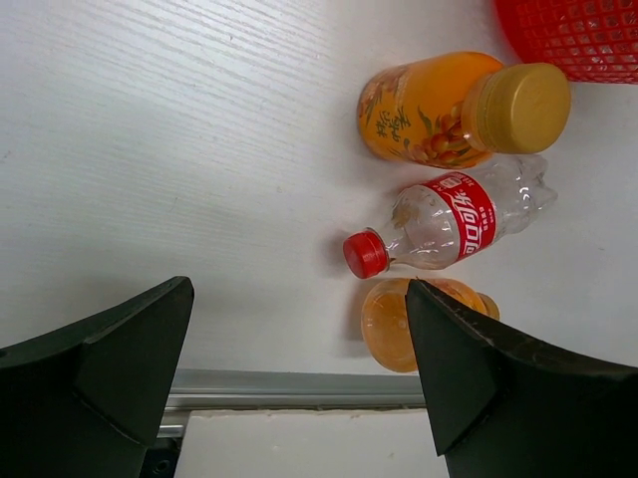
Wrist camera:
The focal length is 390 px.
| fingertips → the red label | 15.3 cm |
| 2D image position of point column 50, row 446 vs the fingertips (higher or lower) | Lower |
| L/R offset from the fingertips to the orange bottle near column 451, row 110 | Right by 7.4 cm |
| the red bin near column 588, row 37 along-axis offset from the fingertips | 17.4 cm |
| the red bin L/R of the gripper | Right |
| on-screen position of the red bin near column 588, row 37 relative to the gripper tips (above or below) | Above |
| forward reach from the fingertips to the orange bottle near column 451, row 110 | 9.2 cm |
